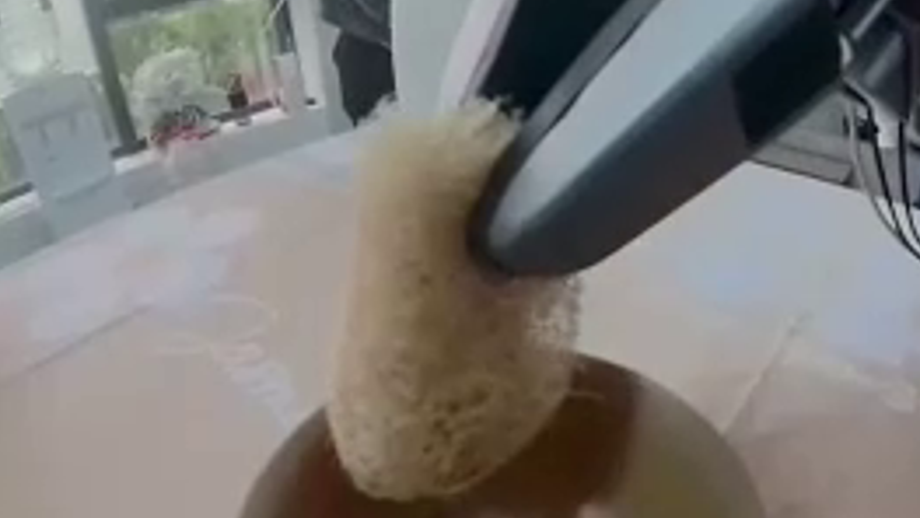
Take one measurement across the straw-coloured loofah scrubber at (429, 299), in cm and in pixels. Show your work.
Actual size ≈ 5.0 cm
Edge pixels: (348, 289), (574, 318)
Apparent size = √((574 - 348)² + (318 - 289)²) = 228 px
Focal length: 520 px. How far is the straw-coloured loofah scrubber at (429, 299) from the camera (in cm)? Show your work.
Distance from the camera = focal length × actual size / apparent size = 520 × 5.0 / 228 = 11.4 cm
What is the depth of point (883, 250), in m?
0.28
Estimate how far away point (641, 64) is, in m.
0.08
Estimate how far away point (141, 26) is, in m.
1.88
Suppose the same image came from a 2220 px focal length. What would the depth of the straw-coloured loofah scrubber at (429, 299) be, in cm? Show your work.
Distance from the camera = focal length × actual size / apparent size = 2220 × 5.0 / 228 = 48.7 cm
